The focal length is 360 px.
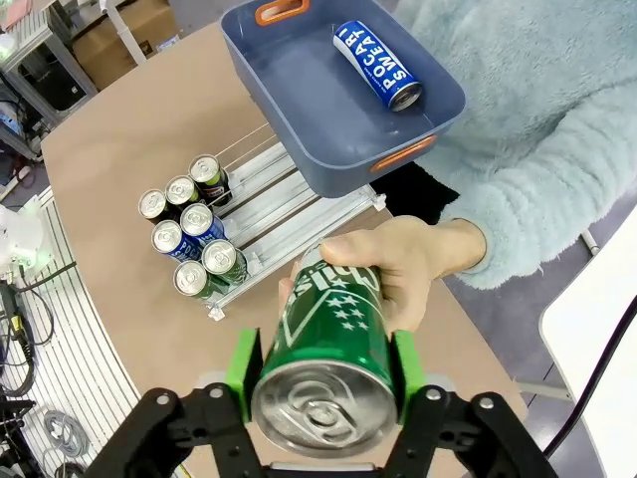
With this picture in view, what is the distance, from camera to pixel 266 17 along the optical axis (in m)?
0.396

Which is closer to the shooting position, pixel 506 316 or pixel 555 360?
pixel 555 360

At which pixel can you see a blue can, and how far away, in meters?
(377, 65), 0.386 meters

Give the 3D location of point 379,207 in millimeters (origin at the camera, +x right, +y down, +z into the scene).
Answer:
(118, -74, 665)

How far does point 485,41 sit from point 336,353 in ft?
1.528

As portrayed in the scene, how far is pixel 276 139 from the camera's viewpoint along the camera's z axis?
71.1cm

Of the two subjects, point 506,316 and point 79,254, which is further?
point 506,316

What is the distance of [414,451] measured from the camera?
0.253 feet

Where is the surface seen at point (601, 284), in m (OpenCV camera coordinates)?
(0.657, 0.086, 0.636)

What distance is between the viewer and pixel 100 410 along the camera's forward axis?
701 mm

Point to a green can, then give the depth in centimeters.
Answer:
(320,373), 10.2 centimeters

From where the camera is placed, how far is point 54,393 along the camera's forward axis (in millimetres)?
705

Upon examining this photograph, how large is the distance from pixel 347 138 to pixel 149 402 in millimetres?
380

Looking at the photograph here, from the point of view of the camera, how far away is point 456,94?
361 millimetres

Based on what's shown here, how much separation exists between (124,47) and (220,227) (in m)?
1.685

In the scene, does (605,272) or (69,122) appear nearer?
(605,272)

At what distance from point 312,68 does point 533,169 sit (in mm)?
312

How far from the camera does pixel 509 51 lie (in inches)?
14.33

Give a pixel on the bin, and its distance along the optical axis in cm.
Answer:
(300,90), 43.3 cm

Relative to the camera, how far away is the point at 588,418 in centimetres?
55.9
